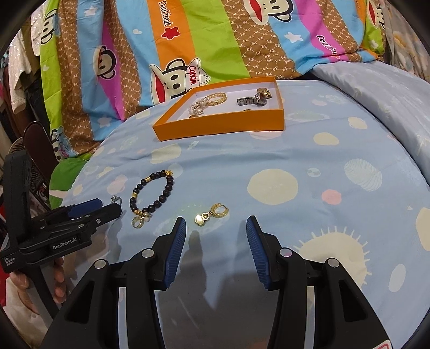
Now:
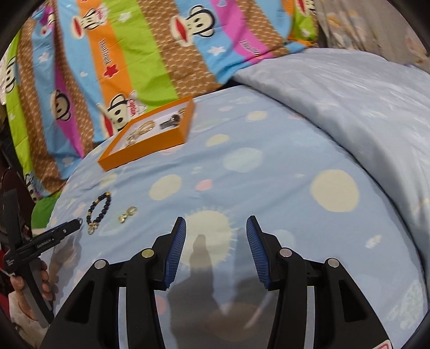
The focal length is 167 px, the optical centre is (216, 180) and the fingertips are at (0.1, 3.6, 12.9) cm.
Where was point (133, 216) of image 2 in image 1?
[221, 219]
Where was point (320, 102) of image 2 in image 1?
[418, 133]
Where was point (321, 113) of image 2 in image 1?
[420, 146]
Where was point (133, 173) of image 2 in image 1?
[214, 153]
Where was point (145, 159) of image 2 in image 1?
[227, 137]
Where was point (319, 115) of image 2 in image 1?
[419, 147]
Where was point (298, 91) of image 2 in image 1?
[395, 112]
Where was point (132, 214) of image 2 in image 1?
[219, 216]
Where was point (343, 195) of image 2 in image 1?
out of view
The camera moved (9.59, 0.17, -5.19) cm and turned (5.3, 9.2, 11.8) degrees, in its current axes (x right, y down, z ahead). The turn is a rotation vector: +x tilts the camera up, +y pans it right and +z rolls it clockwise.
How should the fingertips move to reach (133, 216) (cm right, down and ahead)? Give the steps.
In image 1: (221, 219)
Lens distortion: too large to triangulate
Depth by eye ≈ 18.9 cm
Right of the camera ≈ -10.5 cm
Down from the camera ≈ 4.5 cm
From the fingertips = (right, down, depth) - fingertips = (-10.5, 4.5, 18.9) - (0.1, 3.6, 12.9) = (-10.6, 0.9, 6.0) cm
Between the fingers? no
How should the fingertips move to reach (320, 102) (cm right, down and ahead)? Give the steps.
In image 1: (418, 133)
Lens distortion: too large to triangulate
Depth by eye ≈ 18.6 cm
Right of the camera ≈ 15.1 cm
Down from the camera ≈ -11.3 cm
From the fingertips = (right, down, depth) - fingertips = (15.1, -11.3, 18.6) - (0.1, 3.6, 12.9) = (15.0, -14.9, 5.7) cm
Between the fingers? no
